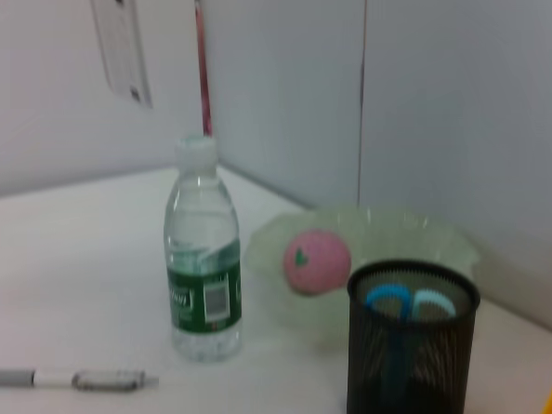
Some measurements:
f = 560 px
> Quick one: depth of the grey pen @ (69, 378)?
17.6in
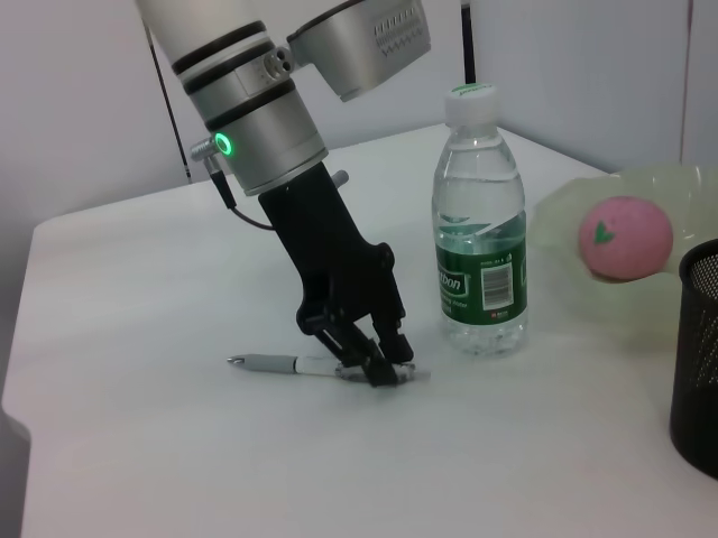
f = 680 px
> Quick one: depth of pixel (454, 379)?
17.9in
